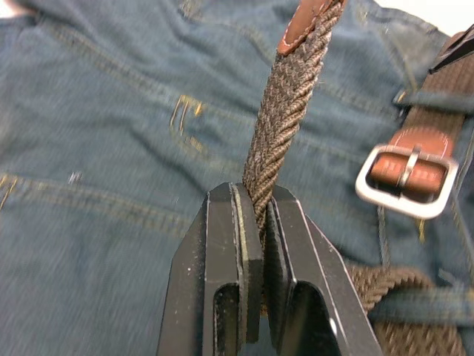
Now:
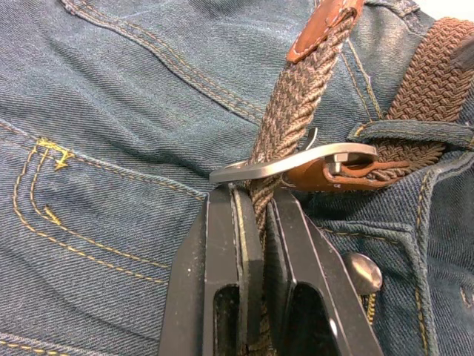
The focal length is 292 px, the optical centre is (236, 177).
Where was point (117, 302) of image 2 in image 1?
hidden
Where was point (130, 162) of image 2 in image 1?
hidden
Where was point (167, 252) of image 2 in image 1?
hidden
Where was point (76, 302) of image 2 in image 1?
hidden
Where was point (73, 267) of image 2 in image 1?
hidden
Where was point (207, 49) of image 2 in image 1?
hidden
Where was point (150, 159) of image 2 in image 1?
hidden
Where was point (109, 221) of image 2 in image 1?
hidden
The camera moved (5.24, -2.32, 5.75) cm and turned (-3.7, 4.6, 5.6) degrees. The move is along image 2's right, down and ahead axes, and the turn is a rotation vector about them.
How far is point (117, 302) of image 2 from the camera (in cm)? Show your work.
Match in image 1: hidden, so can't triangulate
Depth ≈ 10.4 cm
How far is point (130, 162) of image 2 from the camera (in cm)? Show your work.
Match in image 1: hidden, so can't triangulate
Depth ≈ 13.1 cm
